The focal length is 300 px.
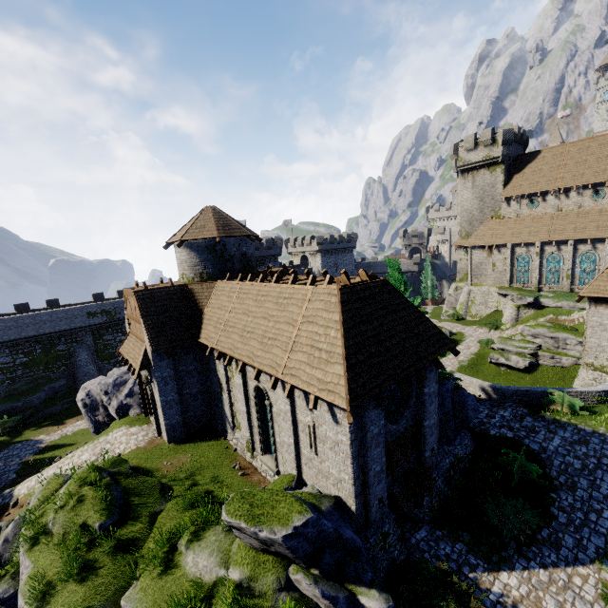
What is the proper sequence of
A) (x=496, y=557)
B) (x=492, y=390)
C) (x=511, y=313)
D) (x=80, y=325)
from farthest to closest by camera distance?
(x=80, y=325)
(x=511, y=313)
(x=492, y=390)
(x=496, y=557)

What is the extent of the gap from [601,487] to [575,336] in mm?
15562

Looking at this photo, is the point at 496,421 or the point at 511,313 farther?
the point at 511,313

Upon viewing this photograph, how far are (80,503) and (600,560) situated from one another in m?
20.4

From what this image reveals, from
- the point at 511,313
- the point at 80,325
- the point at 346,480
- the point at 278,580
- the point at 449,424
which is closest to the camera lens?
the point at 278,580

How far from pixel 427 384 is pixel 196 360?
1328cm

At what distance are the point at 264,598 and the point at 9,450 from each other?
30.0m

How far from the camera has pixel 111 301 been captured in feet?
131

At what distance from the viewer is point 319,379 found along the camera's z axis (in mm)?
10281

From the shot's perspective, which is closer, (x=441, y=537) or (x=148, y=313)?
(x=441, y=537)

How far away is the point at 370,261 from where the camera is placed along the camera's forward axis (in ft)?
232

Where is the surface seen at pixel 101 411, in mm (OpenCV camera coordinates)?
(-15304, 8136, 22938)

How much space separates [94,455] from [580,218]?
50.0 metres

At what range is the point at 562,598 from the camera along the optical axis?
10633 mm

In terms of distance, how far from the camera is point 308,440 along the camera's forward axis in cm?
1184

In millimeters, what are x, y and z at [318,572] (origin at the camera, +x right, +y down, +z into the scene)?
(440, 8028, 9094)

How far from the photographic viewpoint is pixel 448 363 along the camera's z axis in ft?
98.9

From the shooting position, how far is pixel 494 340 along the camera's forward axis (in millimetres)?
29828

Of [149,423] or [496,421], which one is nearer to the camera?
[496,421]

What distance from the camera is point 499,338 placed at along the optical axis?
2912 centimetres

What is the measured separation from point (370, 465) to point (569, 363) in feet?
80.2

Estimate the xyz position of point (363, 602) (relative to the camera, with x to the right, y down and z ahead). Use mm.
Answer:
(1724, 8676, 8828)

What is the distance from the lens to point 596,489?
13422 mm
